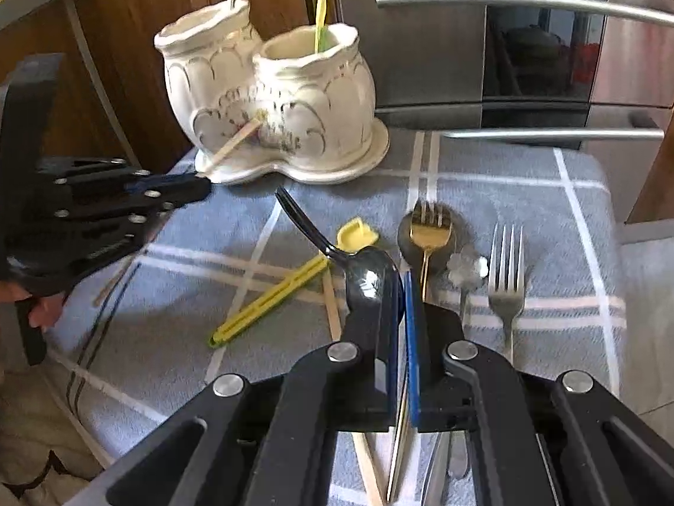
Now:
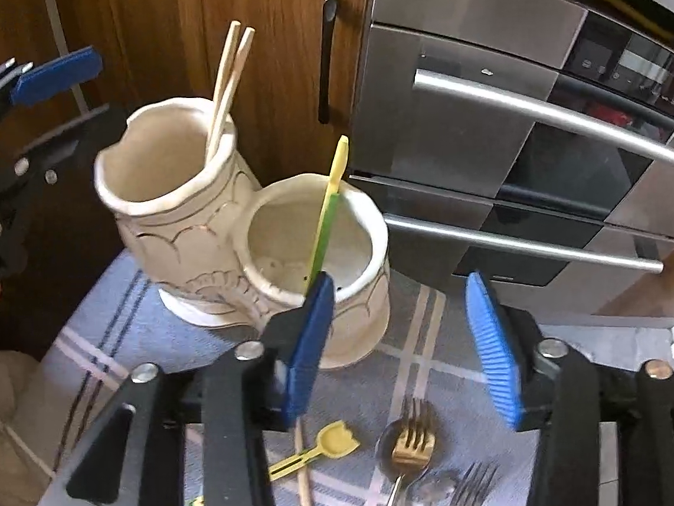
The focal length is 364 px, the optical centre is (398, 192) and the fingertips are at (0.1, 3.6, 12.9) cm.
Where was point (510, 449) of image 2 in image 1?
[539, 230]
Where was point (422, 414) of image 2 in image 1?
[436, 208]
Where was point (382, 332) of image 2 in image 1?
[385, 149]
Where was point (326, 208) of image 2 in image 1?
[316, 37]
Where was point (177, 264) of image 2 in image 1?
[212, 81]
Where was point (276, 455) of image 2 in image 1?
[298, 263]
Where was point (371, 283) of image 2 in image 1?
[348, 50]
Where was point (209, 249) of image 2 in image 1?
[235, 67]
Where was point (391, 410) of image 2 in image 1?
[407, 212]
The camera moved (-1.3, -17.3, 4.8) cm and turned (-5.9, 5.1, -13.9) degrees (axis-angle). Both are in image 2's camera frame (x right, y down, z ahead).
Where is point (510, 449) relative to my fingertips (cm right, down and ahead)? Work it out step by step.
Same point in image 1: (539, 230)
Lens distortion: too large to triangulate
Depth: about 21.7 cm
Right of the camera: about 8.6 cm
Down from the camera: about 19.6 cm
Offset = (right, down, depth) - fingertips = (8.6, 19.6, 21.7) - (0.1, 3.6, 12.9) = (8.5, 16.0, 8.8) cm
Between the fingers? no
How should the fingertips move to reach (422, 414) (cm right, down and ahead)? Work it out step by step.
Same point in image 1: (436, 208)
Lens distortion: too large to triangulate
Depth: about 22.8 cm
Right of the camera: about 1.7 cm
Down from the camera: about 16.0 cm
Offset = (right, down, depth) - fingertips = (1.7, 16.0, 22.8) - (0.1, 3.6, 12.9) = (1.6, 12.4, 9.9) cm
Between the fingers? no
